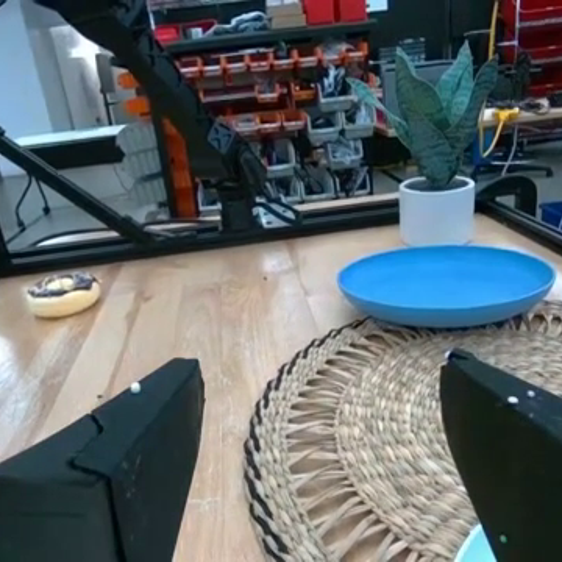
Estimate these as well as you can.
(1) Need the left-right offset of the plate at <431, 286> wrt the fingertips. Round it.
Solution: My estimate is 15 centimetres right.
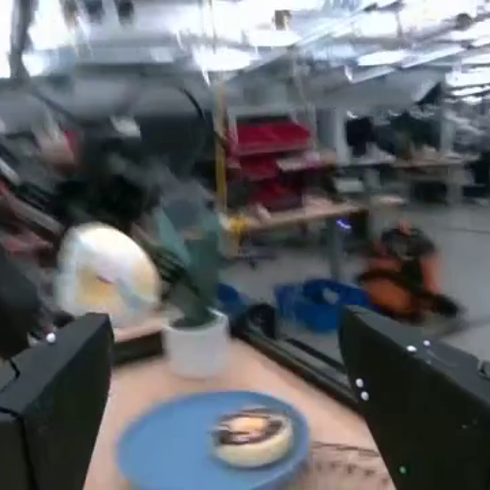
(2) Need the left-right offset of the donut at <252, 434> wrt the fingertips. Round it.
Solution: My estimate is 5 centimetres right.
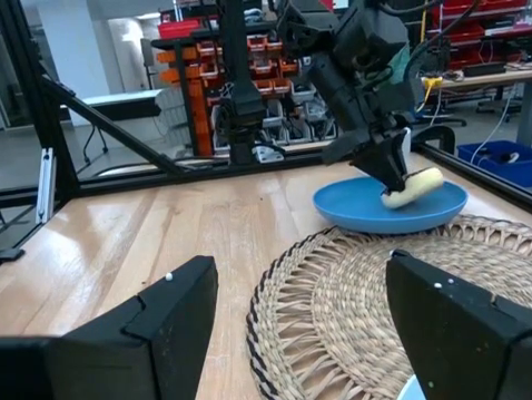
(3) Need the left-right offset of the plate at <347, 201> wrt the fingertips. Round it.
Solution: My estimate is 11 centimetres right.
